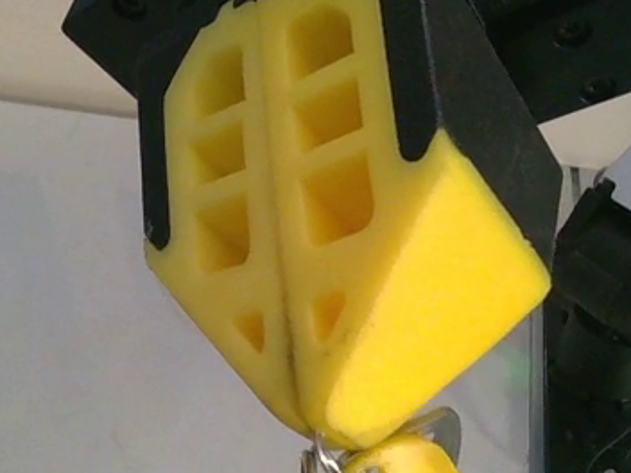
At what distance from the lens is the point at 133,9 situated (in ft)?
0.443

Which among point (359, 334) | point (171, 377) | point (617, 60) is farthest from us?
point (171, 377)

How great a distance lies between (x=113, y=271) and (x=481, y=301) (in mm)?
527

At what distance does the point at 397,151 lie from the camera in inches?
3.39

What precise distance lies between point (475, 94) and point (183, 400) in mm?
416

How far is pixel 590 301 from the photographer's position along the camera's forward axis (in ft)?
1.357

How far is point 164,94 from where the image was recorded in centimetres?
11.5

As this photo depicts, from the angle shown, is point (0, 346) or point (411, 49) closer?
point (411, 49)

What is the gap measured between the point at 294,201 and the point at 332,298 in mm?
14

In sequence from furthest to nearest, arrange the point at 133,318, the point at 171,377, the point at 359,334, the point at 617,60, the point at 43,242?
the point at 43,242
the point at 133,318
the point at 171,377
the point at 617,60
the point at 359,334

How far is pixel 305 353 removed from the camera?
0.286 feet

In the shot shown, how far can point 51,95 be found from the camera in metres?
0.849

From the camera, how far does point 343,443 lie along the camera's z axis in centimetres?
8.8

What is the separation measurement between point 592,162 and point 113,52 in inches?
26.81

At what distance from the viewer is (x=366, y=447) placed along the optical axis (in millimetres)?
91

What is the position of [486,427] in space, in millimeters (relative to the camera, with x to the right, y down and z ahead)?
(114, 127, 462)

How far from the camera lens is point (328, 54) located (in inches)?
4.03

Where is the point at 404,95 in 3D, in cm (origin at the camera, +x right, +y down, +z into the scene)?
(1.1, -1.7, 8.7)

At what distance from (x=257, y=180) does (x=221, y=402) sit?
0.398 m

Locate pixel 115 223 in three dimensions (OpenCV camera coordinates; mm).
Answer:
(-181, -12, 641)

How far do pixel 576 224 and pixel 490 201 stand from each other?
1.177 feet

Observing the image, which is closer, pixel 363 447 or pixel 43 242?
pixel 363 447

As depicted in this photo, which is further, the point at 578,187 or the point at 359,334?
the point at 578,187
